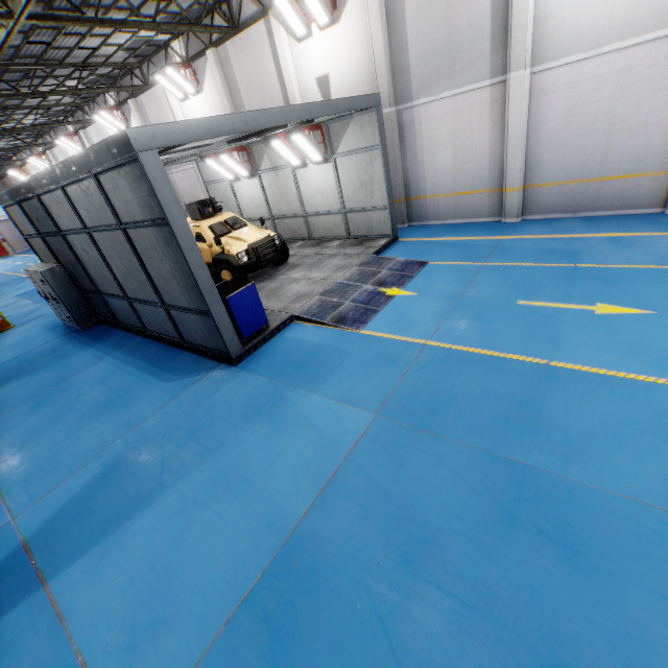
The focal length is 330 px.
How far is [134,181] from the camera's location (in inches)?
227

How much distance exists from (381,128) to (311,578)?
1147 cm

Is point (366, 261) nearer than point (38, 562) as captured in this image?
No

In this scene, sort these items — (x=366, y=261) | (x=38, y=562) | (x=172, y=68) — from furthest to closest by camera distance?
1. (x=172, y=68)
2. (x=366, y=261)
3. (x=38, y=562)

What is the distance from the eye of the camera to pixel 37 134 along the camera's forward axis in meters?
27.5

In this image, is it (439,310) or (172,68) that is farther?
(172,68)

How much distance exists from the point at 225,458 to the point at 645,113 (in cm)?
1251

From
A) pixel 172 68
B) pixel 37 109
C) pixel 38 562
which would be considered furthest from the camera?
pixel 37 109

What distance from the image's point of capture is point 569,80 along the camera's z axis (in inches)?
349

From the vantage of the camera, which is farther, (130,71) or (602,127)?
(130,71)

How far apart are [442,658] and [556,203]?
11.9 metres

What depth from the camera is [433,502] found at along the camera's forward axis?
3.82 m

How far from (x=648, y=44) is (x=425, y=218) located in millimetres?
6871

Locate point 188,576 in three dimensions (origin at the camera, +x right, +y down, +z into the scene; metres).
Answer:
(-1.62, 2.70, 3.72)

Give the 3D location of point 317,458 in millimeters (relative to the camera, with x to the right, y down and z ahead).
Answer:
(-228, 1755, 4699)

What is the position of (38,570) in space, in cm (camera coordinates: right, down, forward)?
(-372, 297, 420)

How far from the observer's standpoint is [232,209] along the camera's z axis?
16344 millimetres

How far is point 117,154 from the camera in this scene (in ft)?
18.2

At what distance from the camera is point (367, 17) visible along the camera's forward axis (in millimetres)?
10508

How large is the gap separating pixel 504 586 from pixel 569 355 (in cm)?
373

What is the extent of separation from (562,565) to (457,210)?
38.0 ft

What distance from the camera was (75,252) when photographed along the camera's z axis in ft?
31.2

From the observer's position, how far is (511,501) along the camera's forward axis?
3.64 metres
